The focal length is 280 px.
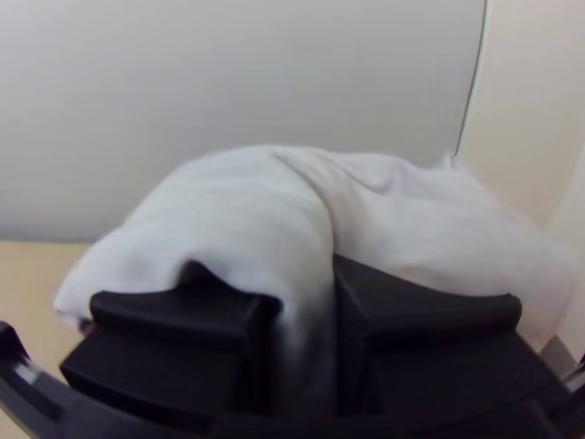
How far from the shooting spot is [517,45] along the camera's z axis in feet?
1.16

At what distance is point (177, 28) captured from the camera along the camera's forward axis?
0.28 metres

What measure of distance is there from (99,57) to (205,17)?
16.0cm

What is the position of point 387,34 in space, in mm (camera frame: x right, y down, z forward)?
(145, -283, 344)

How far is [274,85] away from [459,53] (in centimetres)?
36.0

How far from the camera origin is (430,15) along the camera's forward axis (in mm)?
331

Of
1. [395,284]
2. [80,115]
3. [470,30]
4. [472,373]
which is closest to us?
[472,373]

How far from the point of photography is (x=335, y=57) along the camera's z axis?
0.35 m

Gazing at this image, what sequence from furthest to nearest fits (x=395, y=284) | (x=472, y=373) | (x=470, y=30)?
1. (x=470, y=30)
2. (x=395, y=284)
3. (x=472, y=373)

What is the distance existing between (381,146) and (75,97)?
1.693ft

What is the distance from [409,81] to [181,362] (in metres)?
0.49

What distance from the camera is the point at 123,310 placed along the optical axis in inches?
1.58

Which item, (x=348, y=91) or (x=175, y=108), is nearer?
(x=175, y=108)

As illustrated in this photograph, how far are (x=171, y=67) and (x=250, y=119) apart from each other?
0.461 ft

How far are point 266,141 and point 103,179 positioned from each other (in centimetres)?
27.5

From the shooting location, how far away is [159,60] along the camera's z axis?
297 mm

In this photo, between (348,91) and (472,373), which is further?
(348,91)

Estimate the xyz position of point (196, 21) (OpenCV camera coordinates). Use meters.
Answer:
(-0.130, -0.250, 0.278)

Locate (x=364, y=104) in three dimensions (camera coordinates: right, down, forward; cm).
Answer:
(11.6, -18.4, 41.3)

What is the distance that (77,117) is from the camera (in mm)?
303

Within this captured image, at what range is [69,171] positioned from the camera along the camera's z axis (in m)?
0.35

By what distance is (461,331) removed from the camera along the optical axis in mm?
39
